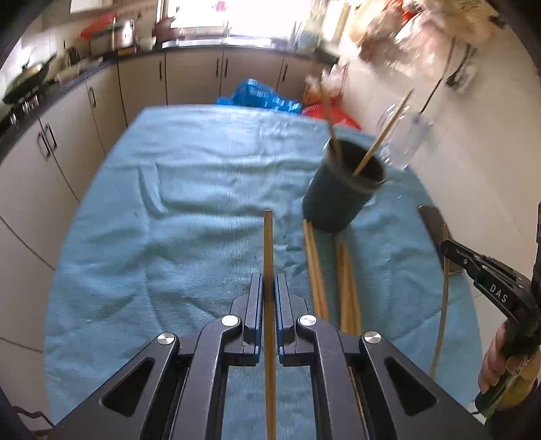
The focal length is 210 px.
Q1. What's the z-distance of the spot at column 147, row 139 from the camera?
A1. ~12.7 in

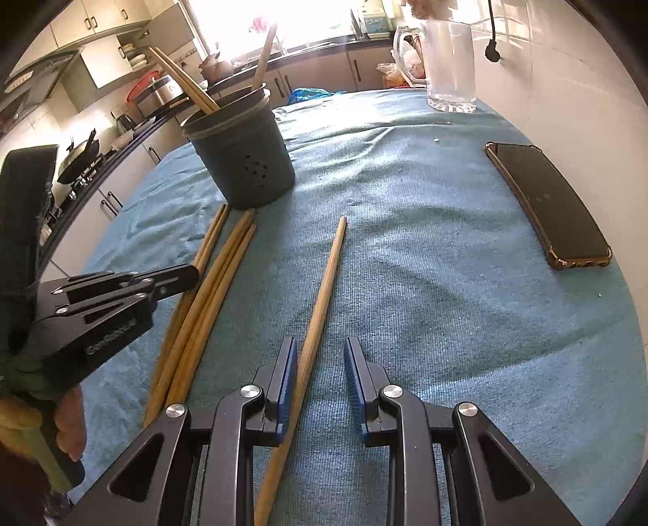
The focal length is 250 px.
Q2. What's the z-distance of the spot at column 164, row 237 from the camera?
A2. ~9.8 in

